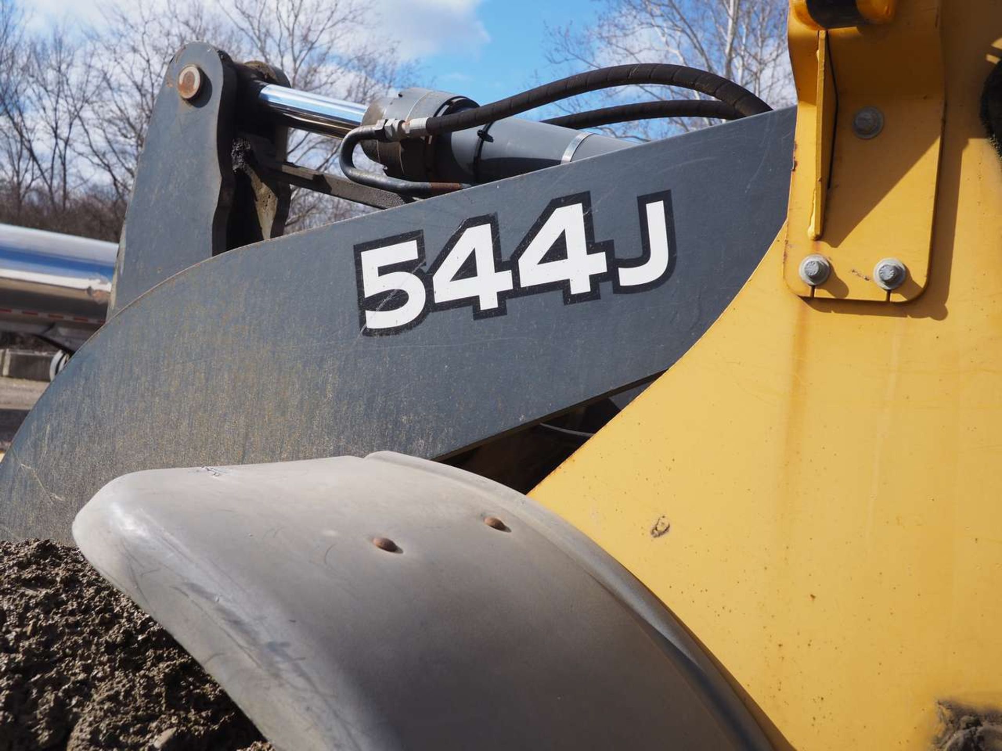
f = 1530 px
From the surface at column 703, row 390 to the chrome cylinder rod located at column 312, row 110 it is 1.1 m.
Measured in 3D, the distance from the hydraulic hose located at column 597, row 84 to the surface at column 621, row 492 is 0.7 m.
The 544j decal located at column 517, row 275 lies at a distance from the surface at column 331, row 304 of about 0.3 m.
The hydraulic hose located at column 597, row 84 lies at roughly 2.1 m from the camera.
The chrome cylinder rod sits 2.5 m from the camera.
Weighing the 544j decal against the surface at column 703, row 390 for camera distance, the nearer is the surface at column 703, row 390.
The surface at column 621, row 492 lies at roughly 1.7 m from the camera.
